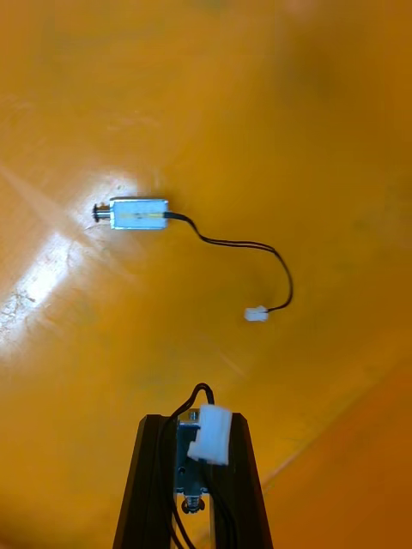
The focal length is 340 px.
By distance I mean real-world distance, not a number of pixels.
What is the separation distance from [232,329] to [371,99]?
109mm

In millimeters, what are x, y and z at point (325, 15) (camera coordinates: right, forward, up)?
(47, 122, 92)

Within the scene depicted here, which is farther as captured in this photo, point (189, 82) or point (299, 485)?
point (299, 485)

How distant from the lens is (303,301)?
0.15 m

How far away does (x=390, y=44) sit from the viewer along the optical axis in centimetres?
12.6

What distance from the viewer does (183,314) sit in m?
0.15

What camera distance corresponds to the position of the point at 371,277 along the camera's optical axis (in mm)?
149

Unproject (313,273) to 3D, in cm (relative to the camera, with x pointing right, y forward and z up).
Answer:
(5.1, 14.7, -0.3)

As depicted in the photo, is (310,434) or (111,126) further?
(310,434)

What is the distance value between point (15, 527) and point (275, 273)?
0.599ft

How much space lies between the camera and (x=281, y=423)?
0.17 meters

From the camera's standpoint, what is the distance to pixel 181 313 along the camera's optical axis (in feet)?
0.48

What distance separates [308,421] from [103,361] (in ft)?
0.34

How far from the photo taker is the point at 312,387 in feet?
0.53

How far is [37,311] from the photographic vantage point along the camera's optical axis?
14.2 cm

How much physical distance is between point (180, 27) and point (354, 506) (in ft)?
0.65

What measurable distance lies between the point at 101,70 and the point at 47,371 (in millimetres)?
125

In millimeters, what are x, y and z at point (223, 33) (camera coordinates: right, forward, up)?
(9, 121, 84)

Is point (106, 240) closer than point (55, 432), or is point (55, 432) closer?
point (106, 240)

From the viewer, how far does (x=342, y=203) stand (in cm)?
14.0

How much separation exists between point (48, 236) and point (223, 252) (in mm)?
71
